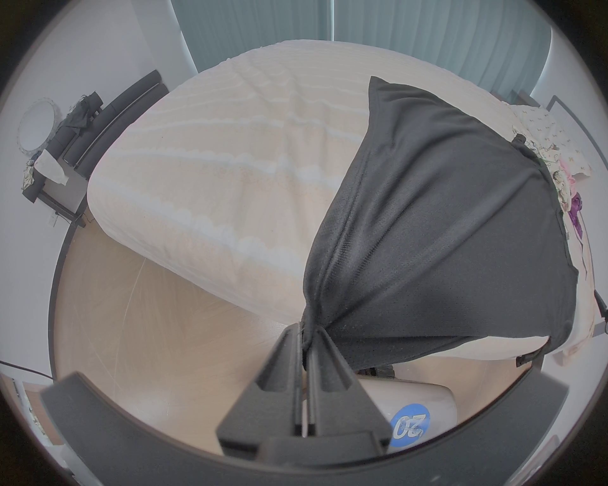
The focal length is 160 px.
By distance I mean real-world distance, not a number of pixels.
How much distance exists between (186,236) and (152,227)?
6.2cm

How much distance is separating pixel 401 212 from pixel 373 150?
7.1 centimetres

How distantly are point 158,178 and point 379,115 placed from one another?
29.6cm

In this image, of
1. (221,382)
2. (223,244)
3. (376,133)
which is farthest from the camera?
(221,382)

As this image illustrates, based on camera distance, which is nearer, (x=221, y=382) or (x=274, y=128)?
(x=274, y=128)

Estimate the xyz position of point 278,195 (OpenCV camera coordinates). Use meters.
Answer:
(-0.021, -0.039, 0.133)

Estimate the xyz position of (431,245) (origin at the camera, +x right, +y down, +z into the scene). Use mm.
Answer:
(96, 2, 104)

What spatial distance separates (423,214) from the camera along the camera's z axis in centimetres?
11.2

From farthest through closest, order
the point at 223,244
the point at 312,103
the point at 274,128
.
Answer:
the point at 312,103, the point at 274,128, the point at 223,244

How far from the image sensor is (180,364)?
1.413 ft

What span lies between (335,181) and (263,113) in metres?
0.16

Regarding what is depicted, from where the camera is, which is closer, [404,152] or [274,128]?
[404,152]

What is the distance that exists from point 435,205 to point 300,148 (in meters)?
0.14

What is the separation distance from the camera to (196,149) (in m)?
0.17

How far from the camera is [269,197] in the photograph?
0.436 ft

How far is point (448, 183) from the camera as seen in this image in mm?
119

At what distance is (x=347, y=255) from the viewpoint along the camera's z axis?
0.11m

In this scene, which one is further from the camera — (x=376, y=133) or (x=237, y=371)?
(x=237, y=371)

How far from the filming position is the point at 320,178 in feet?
0.45

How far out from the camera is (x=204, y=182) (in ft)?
0.48

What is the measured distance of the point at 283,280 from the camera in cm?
11.7

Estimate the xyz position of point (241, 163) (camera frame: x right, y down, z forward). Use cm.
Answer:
(-6.3, -8.1, 15.1)

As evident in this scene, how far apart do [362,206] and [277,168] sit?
0.09 meters
